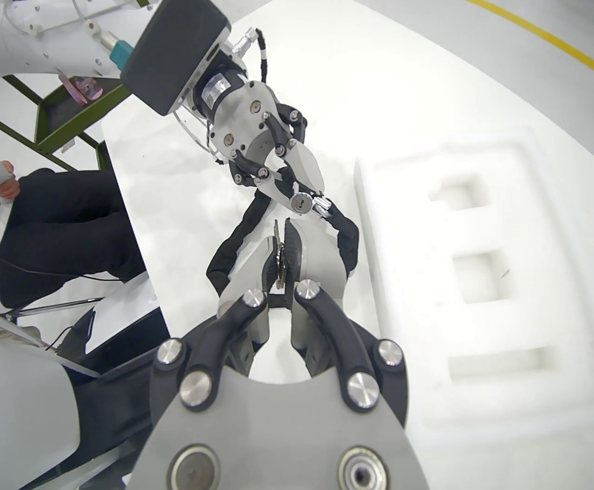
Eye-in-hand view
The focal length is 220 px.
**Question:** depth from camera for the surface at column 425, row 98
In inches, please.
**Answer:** 12.4 in

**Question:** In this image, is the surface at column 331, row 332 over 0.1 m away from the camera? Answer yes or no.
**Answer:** No

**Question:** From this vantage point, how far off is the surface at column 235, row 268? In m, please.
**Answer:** 0.305 m

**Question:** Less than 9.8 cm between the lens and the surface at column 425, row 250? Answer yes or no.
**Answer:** No

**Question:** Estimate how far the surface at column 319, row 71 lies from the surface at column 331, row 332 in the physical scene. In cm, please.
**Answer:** 44.6 cm

